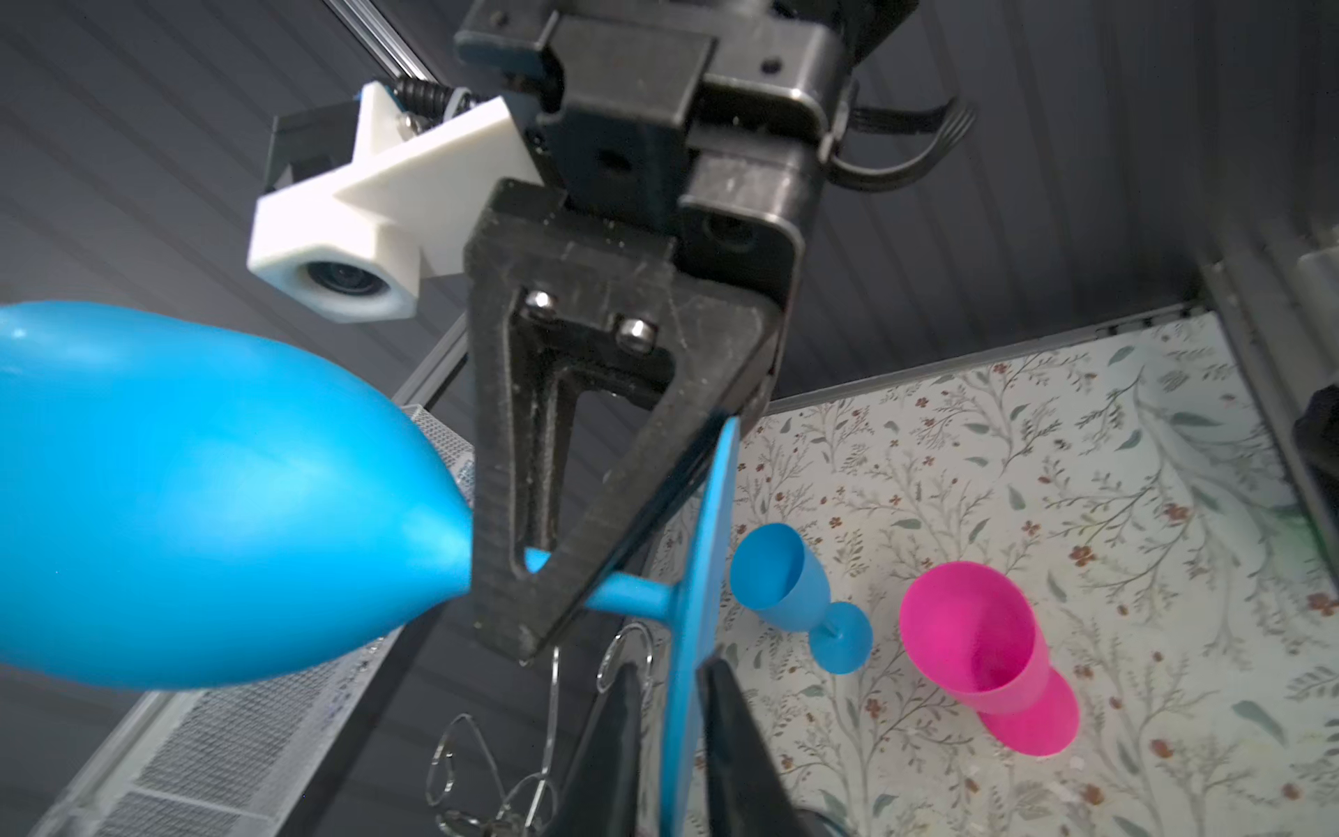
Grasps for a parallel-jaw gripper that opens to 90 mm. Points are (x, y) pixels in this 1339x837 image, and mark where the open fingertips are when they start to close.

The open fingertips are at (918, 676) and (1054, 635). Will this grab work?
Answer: Yes

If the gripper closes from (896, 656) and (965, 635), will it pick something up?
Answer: Yes

